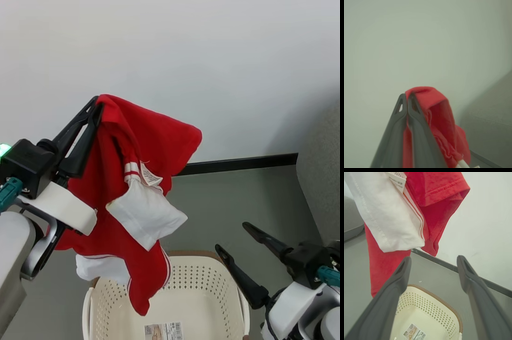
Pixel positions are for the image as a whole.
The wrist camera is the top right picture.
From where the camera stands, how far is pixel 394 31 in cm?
43.8

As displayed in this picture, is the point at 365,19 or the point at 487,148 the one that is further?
the point at 487,148

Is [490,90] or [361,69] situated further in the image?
[490,90]

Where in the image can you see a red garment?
(440, 114)

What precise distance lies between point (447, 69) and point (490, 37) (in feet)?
1.52

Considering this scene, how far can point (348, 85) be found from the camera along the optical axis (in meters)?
0.36

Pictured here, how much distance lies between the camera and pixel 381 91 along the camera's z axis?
434 millimetres

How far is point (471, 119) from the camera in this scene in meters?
0.61

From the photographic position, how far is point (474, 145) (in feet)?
2.04

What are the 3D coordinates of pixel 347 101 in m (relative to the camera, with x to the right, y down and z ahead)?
(-0.281, 0.063, 0.364)

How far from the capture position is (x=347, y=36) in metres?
0.34

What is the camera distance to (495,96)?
2.189ft

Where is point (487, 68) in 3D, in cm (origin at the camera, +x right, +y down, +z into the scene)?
(41.3, -10.6, 86.9)

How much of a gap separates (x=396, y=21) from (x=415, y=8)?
4.46 inches

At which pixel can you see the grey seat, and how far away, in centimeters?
(499, 121), 51.8 centimeters

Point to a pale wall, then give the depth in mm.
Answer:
(353, 58), 359 mm

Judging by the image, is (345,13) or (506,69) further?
(506,69)

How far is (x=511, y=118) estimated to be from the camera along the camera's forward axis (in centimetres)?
50.3

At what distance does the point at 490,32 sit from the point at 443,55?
1.580 feet

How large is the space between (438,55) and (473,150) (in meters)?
0.52
